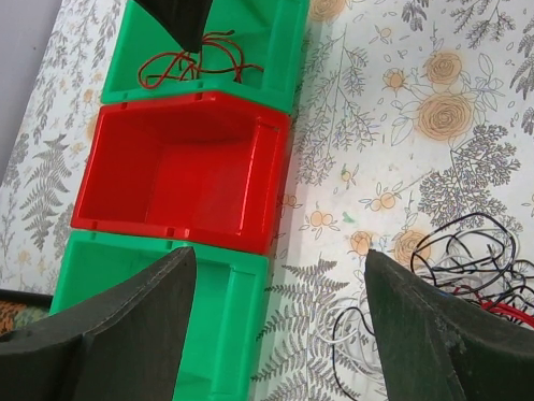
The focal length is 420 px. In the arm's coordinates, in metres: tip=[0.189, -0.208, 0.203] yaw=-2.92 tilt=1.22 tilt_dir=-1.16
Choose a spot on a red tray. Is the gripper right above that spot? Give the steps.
Red tray: pixel (190, 167)
Going straight down, the gripper lands at: (399, 301)
Offset right in the image ≈ -0.200 m
Offset up in the image ≈ 0.142 m
Image right, in the arm's axes = (cos(yaw), sin(yaw)) = (cos(-2.92), sin(-2.92)) = (-0.976, -0.220)
Image up, in the arm's axes = (-sin(yaw), cos(yaw)) = (0.220, -0.976)
Move = offset right × image right + offset up × image up = -0.200 × (-0.976, -0.220) + 0.142 × (0.220, -0.976) = (0.226, -0.095) m
Target = tip + move = (0.189, -0.208) + (0.226, -0.095) = (0.415, -0.303) m
Length of the move = √(0.226² + (-0.095)²) = 0.245 m
Lined up (within 0.02 m)? 0.245 ≥ 0.02, so no
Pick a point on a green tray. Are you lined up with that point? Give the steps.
Green tray: pixel (219, 353)
Going straight down, the gripper lands at: (399, 301)
Offset right in the image ≈ -0.126 m
Offset up in the image ≈ -0.036 m
Image right, in the arm's axes = (cos(yaw), sin(yaw)) = (cos(-2.92), sin(-2.92)) = (-0.976, -0.220)
Image up, in the arm's axes = (-sin(yaw), cos(yaw)) = (0.220, -0.976)
Move = offset right × image right + offset up × image up = -0.126 × (-0.976, -0.220) + (-0.036) × (0.220, -0.976) = (0.115, 0.063) m
Target = tip + move = (0.189, -0.208) + (0.115, 0.063) = (0.304, -0.145) m
Length of the move = √(0.115² + 0.063²) = 0.131 m
Lined up (within 0.02 m)? 0.131 ≥ 0.02, so no
